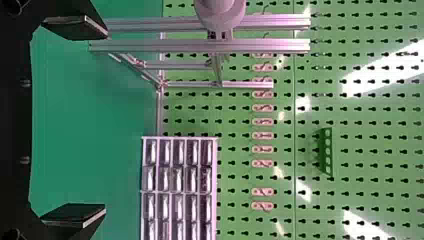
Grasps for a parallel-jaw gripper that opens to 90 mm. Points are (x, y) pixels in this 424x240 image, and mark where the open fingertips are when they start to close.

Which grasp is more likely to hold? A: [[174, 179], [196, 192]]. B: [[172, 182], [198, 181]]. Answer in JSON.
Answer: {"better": "B", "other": "finger_hits_object"}

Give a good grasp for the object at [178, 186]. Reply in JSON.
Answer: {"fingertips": [[170, 179], [200, 180]]}

